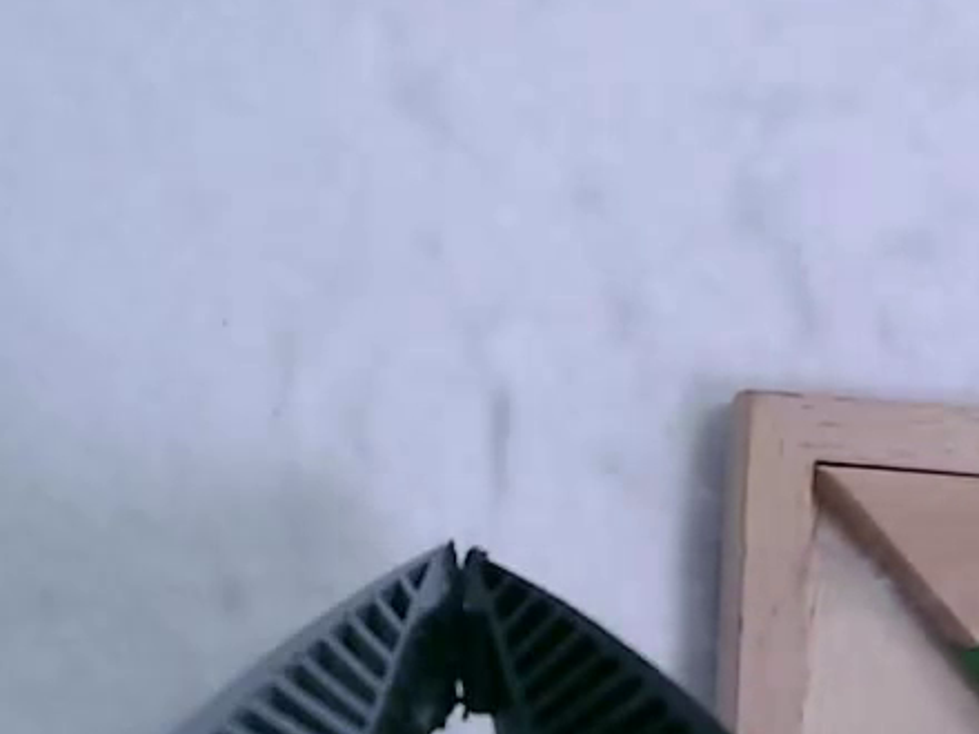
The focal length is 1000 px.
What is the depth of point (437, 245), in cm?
14.6
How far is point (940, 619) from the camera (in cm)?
14.3
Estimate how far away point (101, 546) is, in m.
0.14
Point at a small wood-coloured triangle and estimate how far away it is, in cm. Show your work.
Position in the image: (964, 537)
Opposite edges: (962, 643), (975, 477)
Size in pixels = √((975 − 962)² + (643 − 477)²) = 167 px
Physical size ≈ 2.3 cm
Distance = focal length × physical size / size in pixels = 1000 × 2.3 / 167 = 13.8 cm
